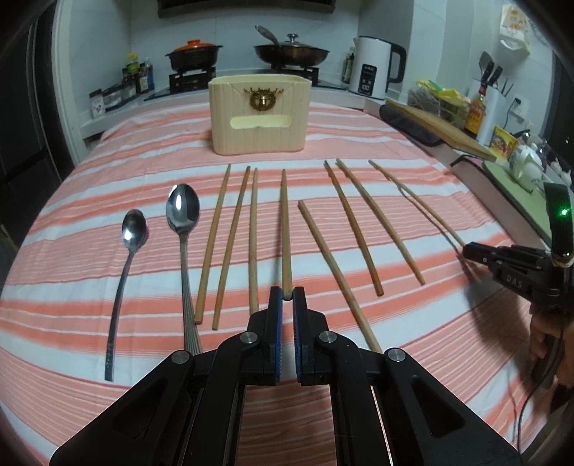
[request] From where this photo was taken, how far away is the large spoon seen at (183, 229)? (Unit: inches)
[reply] 8.4 inches
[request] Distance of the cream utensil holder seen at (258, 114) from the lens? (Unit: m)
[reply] 0.297 metres
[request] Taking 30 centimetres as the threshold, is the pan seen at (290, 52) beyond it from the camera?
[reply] yes
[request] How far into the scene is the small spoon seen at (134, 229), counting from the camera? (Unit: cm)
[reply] 19.2 centimetres
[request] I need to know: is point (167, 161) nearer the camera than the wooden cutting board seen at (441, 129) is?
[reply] yes
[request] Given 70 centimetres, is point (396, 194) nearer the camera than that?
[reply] yes
